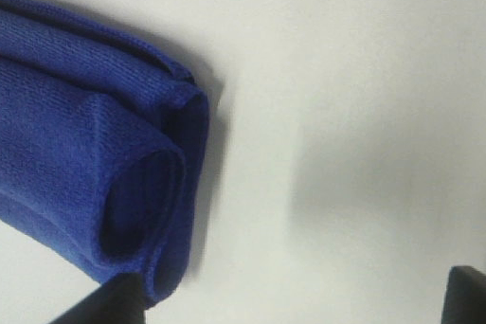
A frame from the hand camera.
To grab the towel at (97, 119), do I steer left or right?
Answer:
Confirmed: left.
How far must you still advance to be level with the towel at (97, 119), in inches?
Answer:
Approximately 1.9in.
